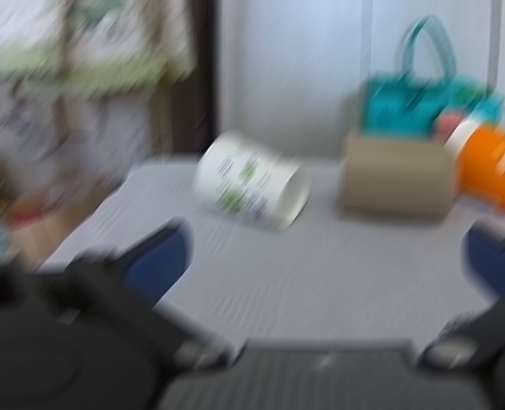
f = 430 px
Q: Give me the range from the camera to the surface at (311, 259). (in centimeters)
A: Approximately 32.1 centimetres
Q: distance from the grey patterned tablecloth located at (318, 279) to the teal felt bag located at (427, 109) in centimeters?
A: Approximately 62.6 centimetres
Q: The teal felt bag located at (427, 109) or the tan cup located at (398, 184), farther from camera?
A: The teal felt bag
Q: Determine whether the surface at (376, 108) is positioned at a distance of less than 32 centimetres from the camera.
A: Nope
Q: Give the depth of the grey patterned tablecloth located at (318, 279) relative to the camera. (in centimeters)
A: Approximately 29.7 centimetres
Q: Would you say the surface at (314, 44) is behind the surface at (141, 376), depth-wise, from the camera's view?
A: Yep
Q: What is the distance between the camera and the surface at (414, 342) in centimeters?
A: Approximately 22.7 centimetres
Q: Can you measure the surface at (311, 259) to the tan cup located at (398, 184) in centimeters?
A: Approximately 10.5 centimetres
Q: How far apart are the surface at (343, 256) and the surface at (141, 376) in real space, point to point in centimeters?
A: Approximately 27.8 centimetres
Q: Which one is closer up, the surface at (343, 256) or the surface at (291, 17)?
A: The surface at (343, 256)
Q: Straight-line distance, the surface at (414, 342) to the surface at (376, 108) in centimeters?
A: Approximately 65.6 centimetres
